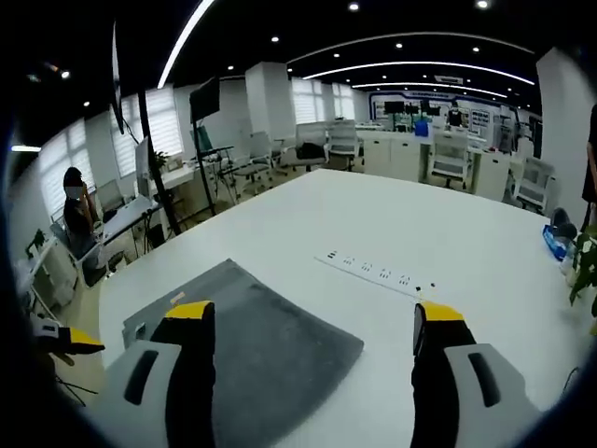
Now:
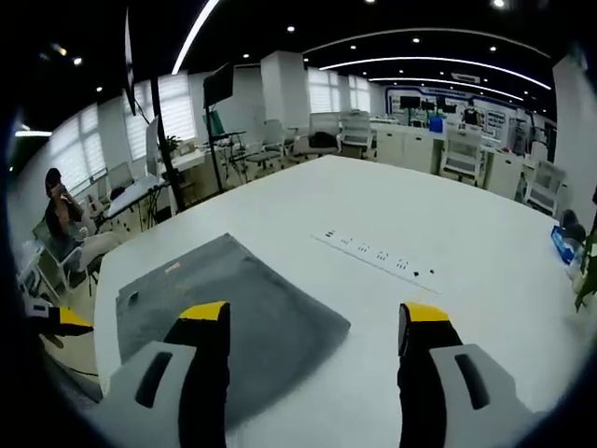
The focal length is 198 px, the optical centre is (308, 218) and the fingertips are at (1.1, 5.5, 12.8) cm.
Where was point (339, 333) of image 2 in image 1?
[353, 353]
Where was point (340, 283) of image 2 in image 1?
[348, 304]
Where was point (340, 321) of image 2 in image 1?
[354, 341]
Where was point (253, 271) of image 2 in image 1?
[261, 298]
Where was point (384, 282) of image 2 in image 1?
[389, 299]
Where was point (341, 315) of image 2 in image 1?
[354, 335]
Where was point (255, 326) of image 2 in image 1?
[271, 354]
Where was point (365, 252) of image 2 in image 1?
[368, 271]
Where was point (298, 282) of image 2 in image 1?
[307, 307]
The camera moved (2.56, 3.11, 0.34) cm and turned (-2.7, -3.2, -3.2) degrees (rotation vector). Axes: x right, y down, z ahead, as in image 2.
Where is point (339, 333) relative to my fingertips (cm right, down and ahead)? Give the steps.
Match in image 1: (353, 353)
Lens distortion: too large to triangulate
Depth by eye ≈ 23.1 cm
Right of the camera ≈ 4.2 cm
Down from the camera ≈ 15.6 cm
From the fingertips = (right, down, depth) - fingertips = (4.2, 15.6, 23.1) - (1.1, 5.5, 12.8) = (3.1, 10.1, 10.3) cm
Between the fingers? no
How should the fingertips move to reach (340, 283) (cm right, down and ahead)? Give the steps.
Match in image 1: (348, 304)
Lens distortion: too large to triangulate
Depth by eye ≈ 31.2 cm
Right of the camera ≈ 5.2 cm
Down from the camera ≈ 10.8 cm
From the fingertips = (right, down, depth) - fingertips = (5.2, 10.8, 31.2) - (1.1, 5.5, 12.8) = (4.1, 5.3, 18.4) cm
Between the fingers? no
